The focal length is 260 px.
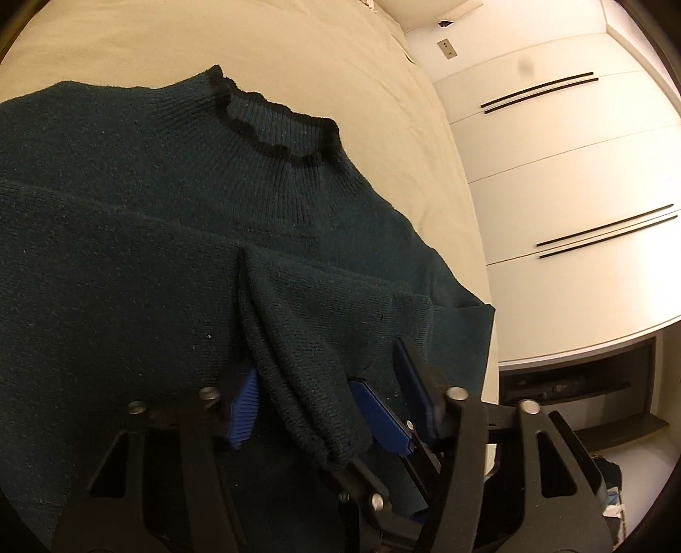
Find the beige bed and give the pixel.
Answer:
(212, 43)

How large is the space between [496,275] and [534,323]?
14.61 inches

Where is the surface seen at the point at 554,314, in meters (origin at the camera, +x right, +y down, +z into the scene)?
(1.210, 0.222, 1.058)

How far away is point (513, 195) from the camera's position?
123.6 cm

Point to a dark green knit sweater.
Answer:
(127, 255)

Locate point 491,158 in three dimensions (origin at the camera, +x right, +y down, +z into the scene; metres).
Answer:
(0.986, -0.730, 1.318)

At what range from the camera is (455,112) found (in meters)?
1.47

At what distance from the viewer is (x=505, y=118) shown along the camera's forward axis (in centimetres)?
122.3

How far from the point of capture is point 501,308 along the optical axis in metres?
1.28

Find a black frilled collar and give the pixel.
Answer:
(272,123)

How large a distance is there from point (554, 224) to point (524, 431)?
1.58 meters

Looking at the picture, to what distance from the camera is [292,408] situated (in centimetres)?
10.4

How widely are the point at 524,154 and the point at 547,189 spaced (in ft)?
0.87

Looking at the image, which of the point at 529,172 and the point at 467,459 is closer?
the point at 467,459

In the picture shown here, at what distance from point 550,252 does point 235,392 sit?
159.5 centimetres

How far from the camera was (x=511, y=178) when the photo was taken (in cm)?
123.9

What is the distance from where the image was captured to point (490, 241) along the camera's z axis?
4.397 feet

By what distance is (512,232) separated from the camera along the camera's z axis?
1248 mm

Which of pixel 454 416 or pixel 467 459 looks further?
pixel 454 416
